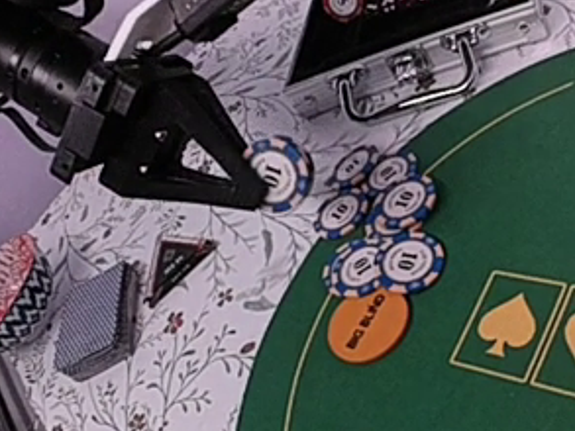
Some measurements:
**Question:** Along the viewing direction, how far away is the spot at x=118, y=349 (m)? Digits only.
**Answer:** 0.467

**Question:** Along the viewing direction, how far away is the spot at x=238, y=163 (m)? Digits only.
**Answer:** 0.345

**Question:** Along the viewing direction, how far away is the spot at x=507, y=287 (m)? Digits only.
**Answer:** 0.322

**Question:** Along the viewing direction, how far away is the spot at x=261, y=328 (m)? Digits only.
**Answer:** 0.411

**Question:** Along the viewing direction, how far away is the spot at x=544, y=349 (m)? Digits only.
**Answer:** 0.288

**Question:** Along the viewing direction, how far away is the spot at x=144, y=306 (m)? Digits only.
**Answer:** 0.501

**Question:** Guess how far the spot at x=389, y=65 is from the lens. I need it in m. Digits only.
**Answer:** 0.475

